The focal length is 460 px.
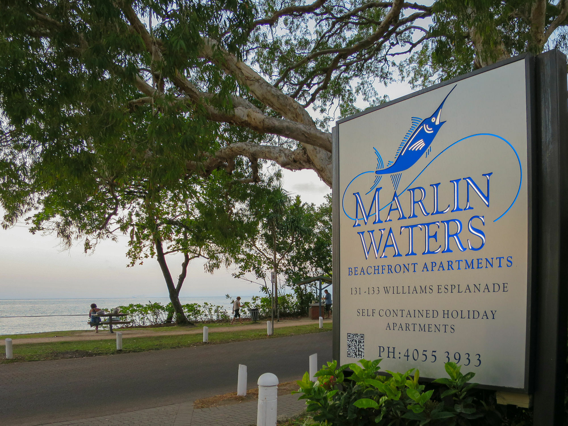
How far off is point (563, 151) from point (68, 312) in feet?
264

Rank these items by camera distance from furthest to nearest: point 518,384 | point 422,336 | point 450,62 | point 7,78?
point 450,62
point 7,78
point 422,336
point 518,384

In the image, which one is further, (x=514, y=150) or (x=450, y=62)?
(x=450, y=62)

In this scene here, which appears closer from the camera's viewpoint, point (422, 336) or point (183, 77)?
point (422, 336)

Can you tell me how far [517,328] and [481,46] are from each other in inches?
305

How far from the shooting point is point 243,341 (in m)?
17.5

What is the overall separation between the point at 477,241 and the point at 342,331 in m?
1.42

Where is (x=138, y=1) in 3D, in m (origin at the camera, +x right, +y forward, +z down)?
(-2.18, 6.93, -3.16)

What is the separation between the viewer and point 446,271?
3201 millimetres

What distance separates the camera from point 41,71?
21.4ft

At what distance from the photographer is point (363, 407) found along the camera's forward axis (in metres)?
2.85

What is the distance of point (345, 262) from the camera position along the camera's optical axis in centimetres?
392

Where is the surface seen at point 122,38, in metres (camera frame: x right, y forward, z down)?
(-2.28, 6.55, -2.47)

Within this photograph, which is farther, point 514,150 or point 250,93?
point 250,93

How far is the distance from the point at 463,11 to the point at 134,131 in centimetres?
676

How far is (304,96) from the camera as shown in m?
15.1

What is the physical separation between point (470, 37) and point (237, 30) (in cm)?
545

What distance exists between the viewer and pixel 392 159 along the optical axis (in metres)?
3.66

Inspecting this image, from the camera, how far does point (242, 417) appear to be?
7062 millimetres

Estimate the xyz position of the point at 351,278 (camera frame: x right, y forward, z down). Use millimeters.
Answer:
(562, 3859, 543)

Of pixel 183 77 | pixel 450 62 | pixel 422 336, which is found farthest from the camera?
pixel 450 62

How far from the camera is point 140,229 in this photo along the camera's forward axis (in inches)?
918

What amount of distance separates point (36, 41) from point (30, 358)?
32.3 feet
